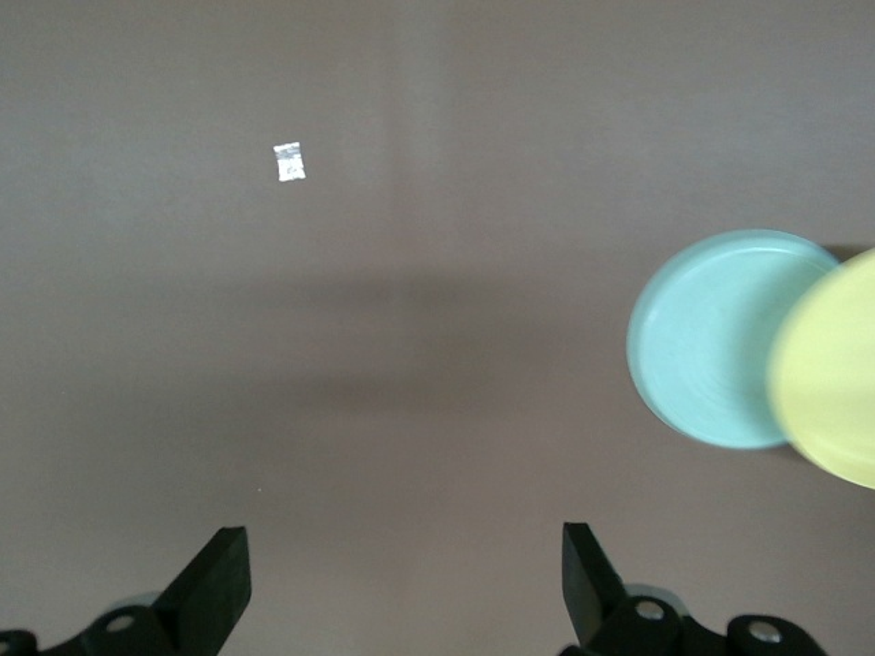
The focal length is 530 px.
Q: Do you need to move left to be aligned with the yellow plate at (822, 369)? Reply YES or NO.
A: NO
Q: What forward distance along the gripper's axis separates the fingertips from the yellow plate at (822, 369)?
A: roughly 24.0 centimetres
